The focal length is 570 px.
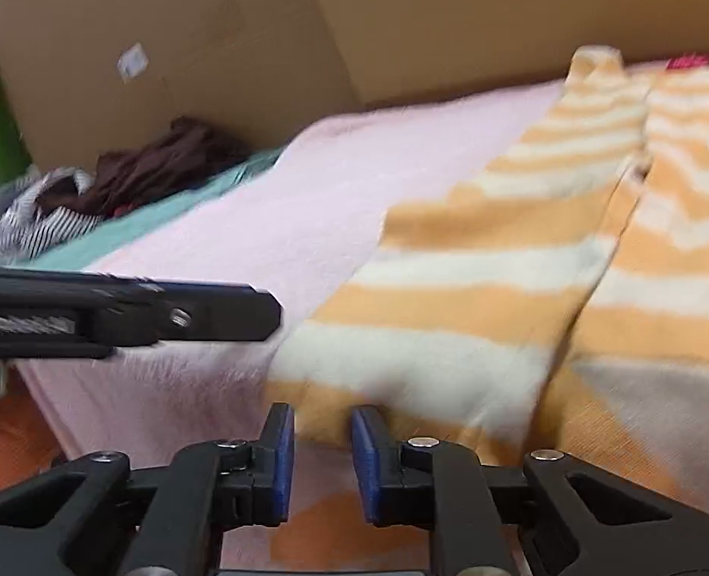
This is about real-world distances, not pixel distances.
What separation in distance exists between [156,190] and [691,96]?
651 mm

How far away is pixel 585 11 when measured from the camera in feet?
1.49

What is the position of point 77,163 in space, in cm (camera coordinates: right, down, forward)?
(-60.6, -27.4, 112.4)

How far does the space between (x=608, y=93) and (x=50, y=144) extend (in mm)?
1203

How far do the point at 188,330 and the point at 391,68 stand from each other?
1.660ft

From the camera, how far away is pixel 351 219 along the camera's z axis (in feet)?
1.08

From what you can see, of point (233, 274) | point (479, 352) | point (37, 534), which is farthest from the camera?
point (233, 274)

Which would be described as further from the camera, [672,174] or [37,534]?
[672,174]

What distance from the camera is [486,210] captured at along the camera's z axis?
23.0 centimetres

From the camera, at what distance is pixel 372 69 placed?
617 mm

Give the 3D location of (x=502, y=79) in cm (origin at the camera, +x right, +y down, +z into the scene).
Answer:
(15.5, -21.4, 54.5)

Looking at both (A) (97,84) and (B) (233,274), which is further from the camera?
(A) (97,84)

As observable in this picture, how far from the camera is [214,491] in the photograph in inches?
3.48

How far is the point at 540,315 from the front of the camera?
0.15m

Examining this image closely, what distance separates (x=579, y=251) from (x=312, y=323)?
0.309 ft

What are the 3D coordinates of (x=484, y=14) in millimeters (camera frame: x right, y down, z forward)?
(133, -272, 512)

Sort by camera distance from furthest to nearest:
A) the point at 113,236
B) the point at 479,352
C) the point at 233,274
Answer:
the point at 113,236 → the point at 233,274 → the point at 479,352

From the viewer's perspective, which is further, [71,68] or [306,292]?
[71,68]

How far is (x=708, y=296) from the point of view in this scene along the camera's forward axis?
0.13 meters

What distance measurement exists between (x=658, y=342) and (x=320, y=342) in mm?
107

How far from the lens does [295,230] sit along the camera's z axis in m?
0.35

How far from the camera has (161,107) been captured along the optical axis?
0.87 metres

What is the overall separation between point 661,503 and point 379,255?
0.569 ft
